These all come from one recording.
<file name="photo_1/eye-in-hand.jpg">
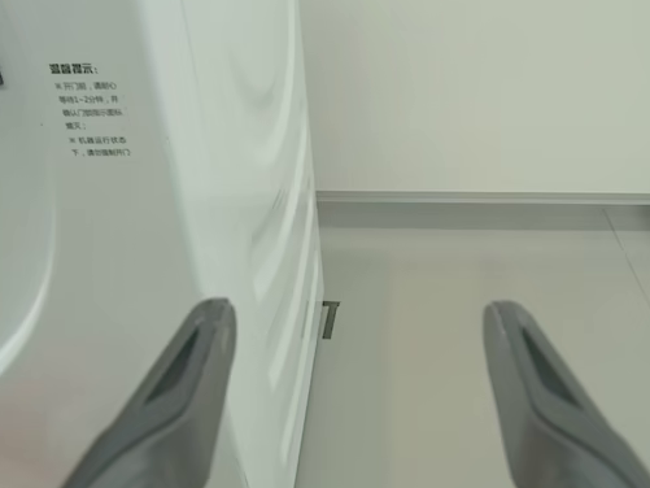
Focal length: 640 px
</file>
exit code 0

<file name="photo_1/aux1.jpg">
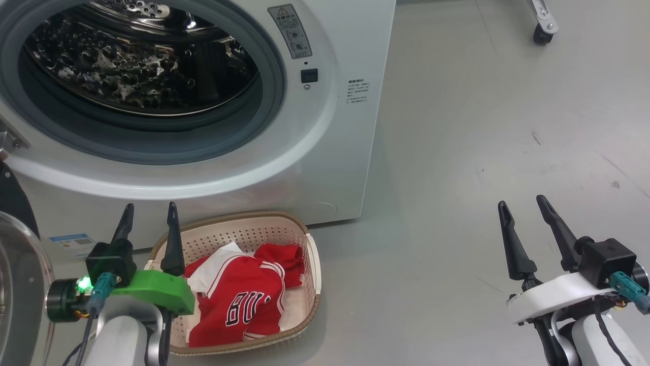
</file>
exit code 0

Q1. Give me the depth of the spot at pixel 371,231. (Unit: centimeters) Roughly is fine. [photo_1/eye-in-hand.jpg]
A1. 102

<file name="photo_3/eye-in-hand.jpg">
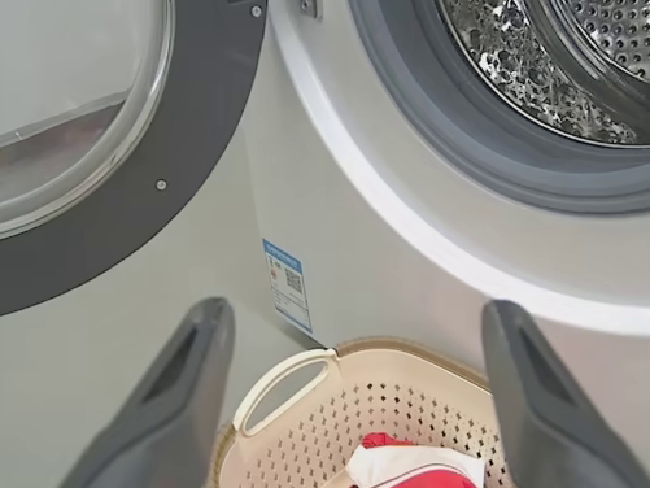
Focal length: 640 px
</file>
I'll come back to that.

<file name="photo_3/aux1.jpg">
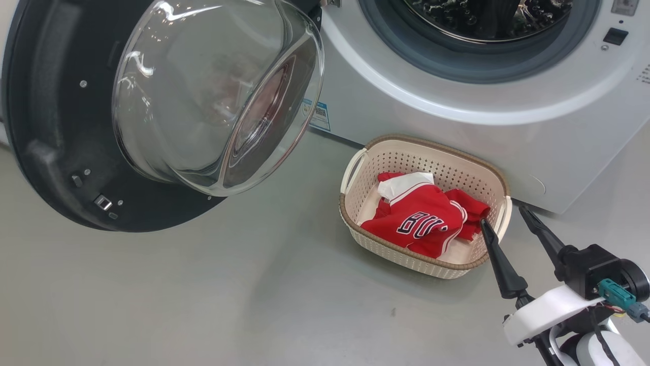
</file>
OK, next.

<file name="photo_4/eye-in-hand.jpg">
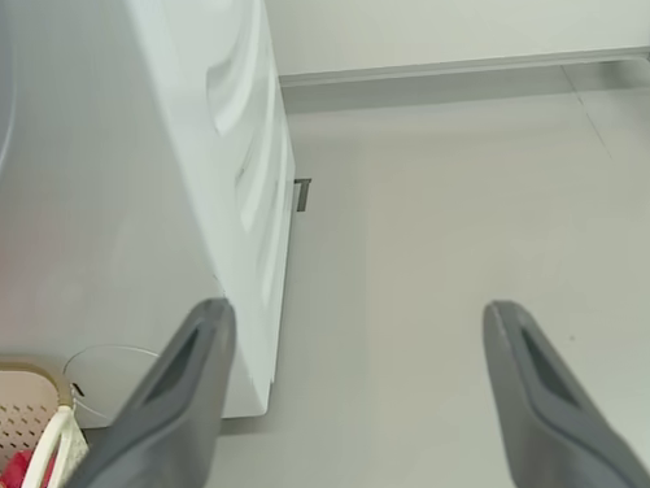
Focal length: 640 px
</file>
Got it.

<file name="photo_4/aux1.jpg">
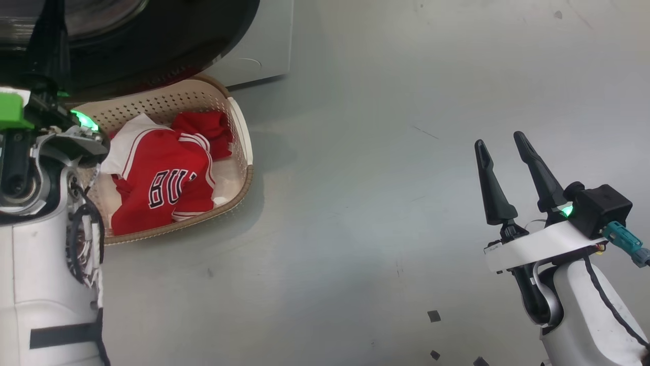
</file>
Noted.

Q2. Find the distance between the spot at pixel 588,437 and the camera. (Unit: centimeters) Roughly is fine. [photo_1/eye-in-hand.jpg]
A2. 7

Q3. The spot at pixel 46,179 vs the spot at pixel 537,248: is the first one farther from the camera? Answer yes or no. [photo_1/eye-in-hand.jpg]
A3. no

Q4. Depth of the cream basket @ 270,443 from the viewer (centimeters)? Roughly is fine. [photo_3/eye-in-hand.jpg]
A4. 48

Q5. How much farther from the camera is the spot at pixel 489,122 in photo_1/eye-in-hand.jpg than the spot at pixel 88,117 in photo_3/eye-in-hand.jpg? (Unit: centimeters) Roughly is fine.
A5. 52

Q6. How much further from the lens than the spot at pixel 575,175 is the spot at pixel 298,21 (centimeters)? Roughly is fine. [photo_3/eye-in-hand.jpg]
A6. 11

